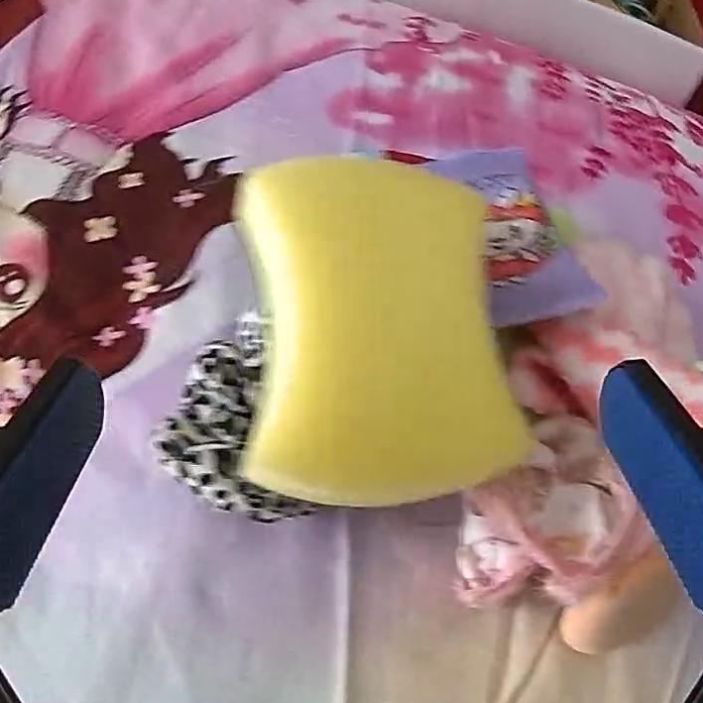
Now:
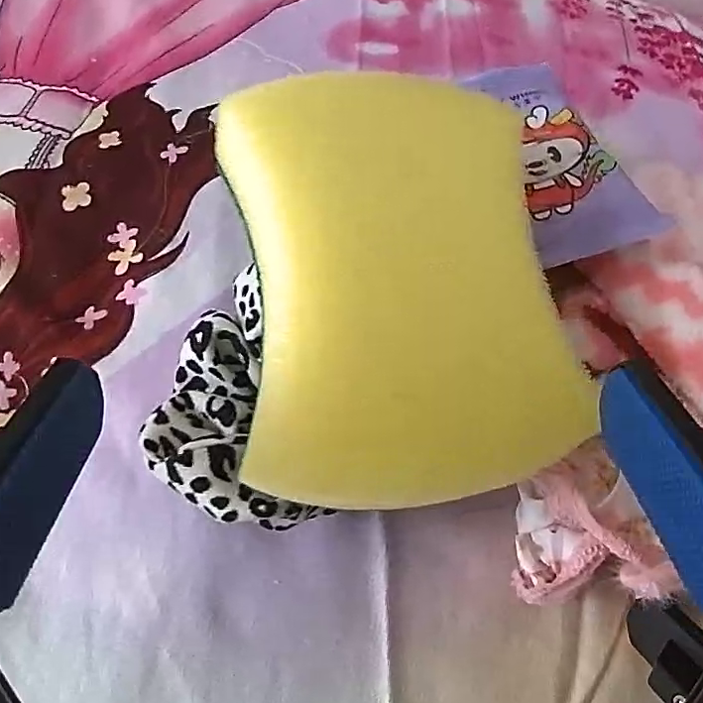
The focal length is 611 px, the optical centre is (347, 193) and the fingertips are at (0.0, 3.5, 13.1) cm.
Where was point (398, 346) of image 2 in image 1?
[379, 383]
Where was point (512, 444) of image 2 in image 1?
[461, 466]
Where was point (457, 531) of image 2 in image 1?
[408, 541]
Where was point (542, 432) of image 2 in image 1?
[486, 458]
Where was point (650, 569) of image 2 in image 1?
[571, 580]
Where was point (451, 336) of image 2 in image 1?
[419, 378]
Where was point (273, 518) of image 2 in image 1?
[264, 510]
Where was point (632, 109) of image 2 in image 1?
[597, 188]
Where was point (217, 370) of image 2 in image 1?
[222, 390]
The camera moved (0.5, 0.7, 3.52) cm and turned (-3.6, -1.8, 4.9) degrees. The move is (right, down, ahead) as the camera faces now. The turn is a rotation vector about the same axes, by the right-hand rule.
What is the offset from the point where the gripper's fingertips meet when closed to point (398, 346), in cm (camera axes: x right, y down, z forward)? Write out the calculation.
In image 1: (379, 383)
Lens distortion: too large to triangulate
Depth by eye ≈ 11.2 cm
Right of the camera = (x - centre x) * depth / focal length = (398 - 347) * 11.2 / 611 = 0.9 cm
Down from the camera = (y - centre y) * depth / focal length = (346 - 193) * 11.2 / 611 = 2.8 cm
Offset = (right, down, depth) - fingertips = (0.9, 2.8, 11.2) - (0.0, 3.5, 13.1) = (0.9, -0.7, -1.9) cm
Between the fingers? maybe
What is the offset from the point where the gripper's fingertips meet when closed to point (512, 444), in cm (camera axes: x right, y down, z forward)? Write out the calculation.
In image 1: (461, 466)
Lens distortion: too large to triangulate
Depth by eye ≈ 11.2 cm
Right of the camera ≈ 3.3 cm
Down from the camera ≈ 5.0 cm
Offset = (right, down, depth) - fingertips = (3.3, 5.0, 11.2) - (0.0, 3.5, 13.1) = (3.3, 1.5, -1.9) cm
Between the fingers? maybe
